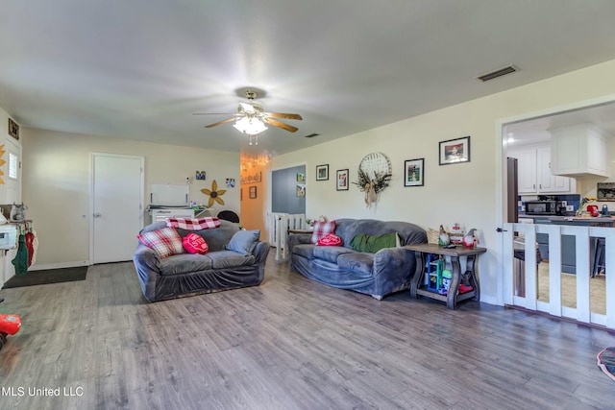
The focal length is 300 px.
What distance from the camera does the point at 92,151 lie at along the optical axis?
556 cm

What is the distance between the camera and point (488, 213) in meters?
3.46

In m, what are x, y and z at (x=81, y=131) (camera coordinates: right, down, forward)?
(-3.95, -1.29, 5.19)

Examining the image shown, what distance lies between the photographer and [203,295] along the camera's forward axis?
147 inches

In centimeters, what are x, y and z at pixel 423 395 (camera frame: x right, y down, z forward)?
(69, 114, 178)

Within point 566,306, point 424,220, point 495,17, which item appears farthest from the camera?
point 424,220

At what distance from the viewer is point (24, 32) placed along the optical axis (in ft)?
7.19

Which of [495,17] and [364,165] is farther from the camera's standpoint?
[364,165]

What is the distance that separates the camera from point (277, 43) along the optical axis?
236cm

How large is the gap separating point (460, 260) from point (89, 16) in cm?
417

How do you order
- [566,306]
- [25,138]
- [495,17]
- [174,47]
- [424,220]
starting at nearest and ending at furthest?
[495,17], [174,47], [566,306], [424,220], [25,138]

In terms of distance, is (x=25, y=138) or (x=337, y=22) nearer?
(x=337, y=22)

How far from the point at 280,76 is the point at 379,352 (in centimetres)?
263

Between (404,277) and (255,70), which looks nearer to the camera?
(255,70)

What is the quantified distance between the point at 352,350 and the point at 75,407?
5.80 feet

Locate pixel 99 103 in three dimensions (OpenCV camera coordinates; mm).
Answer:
(-2592, -1269, 3707)

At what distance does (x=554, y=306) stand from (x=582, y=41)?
2.42 metres

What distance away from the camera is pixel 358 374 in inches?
78.5

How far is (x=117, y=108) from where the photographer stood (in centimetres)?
389

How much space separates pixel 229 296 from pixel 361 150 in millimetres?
3179

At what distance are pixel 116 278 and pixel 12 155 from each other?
2.44m

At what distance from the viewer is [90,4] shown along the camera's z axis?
1899 mm

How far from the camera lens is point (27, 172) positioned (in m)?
5.05
